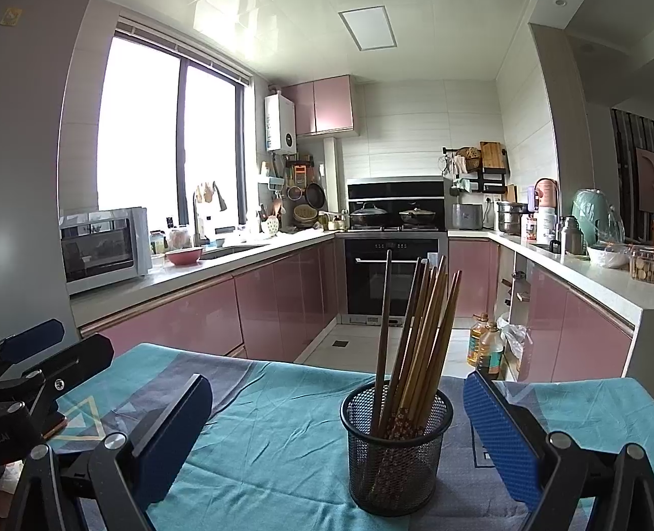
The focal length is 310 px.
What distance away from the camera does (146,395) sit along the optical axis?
39.2 centimetres

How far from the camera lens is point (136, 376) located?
44.4cm

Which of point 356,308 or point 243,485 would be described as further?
point 356,308

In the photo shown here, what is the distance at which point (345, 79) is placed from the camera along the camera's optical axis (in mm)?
2521

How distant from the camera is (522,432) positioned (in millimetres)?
63

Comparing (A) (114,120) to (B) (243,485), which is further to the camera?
(A) (114,120)

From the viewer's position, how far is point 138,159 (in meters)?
1.440

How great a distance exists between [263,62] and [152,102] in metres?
1.087

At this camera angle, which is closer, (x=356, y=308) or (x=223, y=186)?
(x=223, y=186)

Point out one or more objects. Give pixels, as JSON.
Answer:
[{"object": "cluttered counter", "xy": [637, 275]}, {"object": "black mesh holder", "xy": [396, 452]}]

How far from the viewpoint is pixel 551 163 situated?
1406 mm

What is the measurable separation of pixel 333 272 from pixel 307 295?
544 millimetres

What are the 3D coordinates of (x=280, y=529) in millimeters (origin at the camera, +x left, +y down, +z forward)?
(42, 218, 188)

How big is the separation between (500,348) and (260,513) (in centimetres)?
171.8

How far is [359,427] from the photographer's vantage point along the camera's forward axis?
251 mm

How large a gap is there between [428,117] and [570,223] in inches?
79.45

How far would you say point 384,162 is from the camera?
283.1 cm

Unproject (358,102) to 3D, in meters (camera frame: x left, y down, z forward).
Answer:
(-0.298, -1.628, 2.785)
